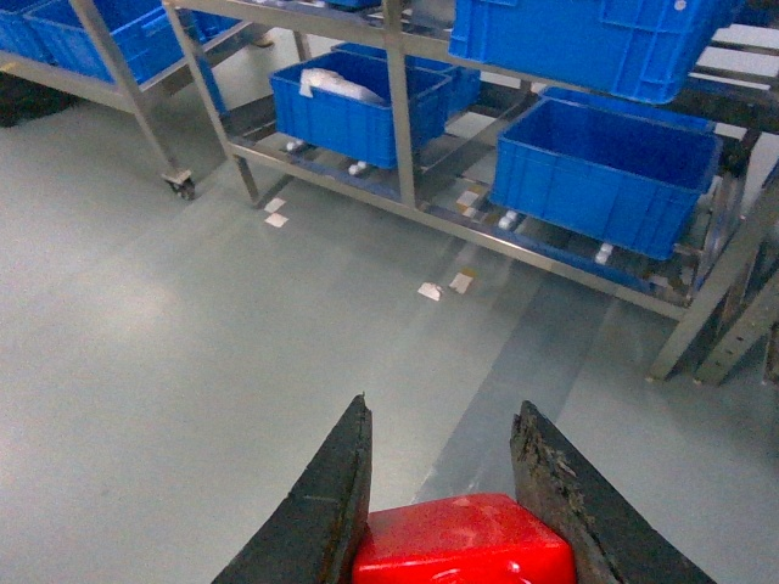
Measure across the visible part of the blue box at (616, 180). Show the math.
Physical size ≈ 40.7 cm
Edge pixels: (497, 154), (696, 199)
Apparent size = sqrt((696 - 497)^2 + (199 - 154)^2) = 204 px
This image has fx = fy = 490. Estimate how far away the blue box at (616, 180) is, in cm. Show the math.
Depth = focal length * physical size / apparent size = 490 * 40.7 / 204 = 97.8 cm
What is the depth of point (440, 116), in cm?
140.2
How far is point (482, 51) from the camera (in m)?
0.68
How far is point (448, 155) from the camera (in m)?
1.26
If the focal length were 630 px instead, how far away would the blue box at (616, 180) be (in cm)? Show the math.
Depth = focal length * physical size / apparent size = 630 * 40.7 / 204 = 125.7 cm
